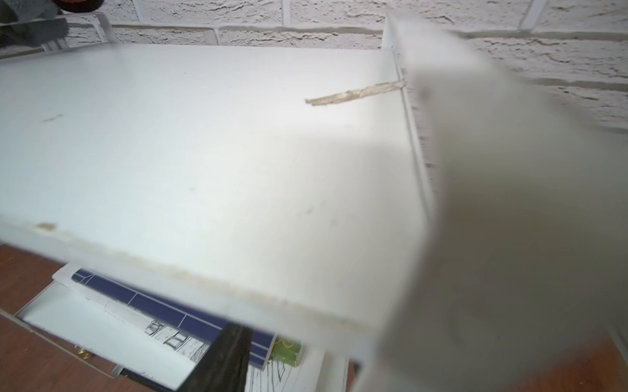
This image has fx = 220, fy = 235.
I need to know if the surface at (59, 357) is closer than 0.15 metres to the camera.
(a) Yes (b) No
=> (b) No
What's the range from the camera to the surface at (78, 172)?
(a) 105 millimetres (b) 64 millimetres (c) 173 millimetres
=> (b) 64 millimetres
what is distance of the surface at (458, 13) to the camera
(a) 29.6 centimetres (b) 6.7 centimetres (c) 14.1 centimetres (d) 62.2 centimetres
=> (a) 29.6 centimetres
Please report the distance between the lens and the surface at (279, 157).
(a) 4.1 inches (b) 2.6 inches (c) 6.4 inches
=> (b) 2.6 inches
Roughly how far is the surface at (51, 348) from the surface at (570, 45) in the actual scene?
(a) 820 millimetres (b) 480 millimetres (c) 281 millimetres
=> (a) 820 millimetres
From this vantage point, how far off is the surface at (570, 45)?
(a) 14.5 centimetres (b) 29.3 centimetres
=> (b) 29.3 centimetres
